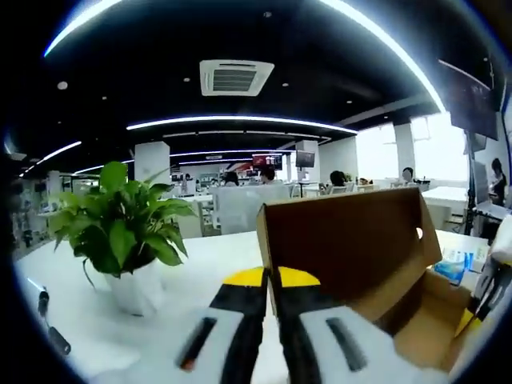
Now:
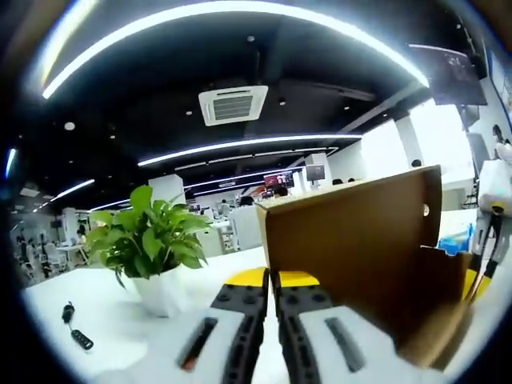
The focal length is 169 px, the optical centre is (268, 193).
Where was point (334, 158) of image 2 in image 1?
[325, 148]
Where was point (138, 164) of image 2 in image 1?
[127, 128]
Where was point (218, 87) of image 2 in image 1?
[222, 57]
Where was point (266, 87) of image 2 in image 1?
[271, 65]
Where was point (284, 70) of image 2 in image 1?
[294, 51]
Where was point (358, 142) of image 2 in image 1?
[353, 138]
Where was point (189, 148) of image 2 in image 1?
[180, 116]
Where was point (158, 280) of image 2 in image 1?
[131, 277]
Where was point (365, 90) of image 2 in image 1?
[372, 88]
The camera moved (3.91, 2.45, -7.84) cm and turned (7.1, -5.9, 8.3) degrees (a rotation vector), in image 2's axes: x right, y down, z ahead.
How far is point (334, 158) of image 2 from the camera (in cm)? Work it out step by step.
Match in image 1: (325, 148)
Lens distortion: small
With the camera's turn undone = (325, 148) rotated by (-7.1, 5.9, -8.3) degrees = (337, 159)
Disparity in x = 337 - 334 = 3 px, too small to triangulate
Depth by eye ≈ 545.5 cm
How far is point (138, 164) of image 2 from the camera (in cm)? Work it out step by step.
Match in image 1: (127, 128)
Lens distortion: too large to triangulate
Depth by eye ≈ 309.2 cm
